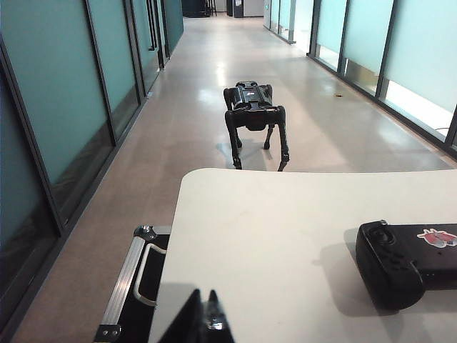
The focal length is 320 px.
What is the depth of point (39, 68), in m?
1.399
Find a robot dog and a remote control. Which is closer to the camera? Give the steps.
Robot dog: at (253, 107), depth ≈ 176.1 cm
Remote control: at (400, 261), depth ≈ 35.7 cm
Compare the depths: 35.7 < 176.1
Closer to the camera: remote control
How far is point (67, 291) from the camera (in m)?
1.250
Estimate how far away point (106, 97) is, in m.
2.219
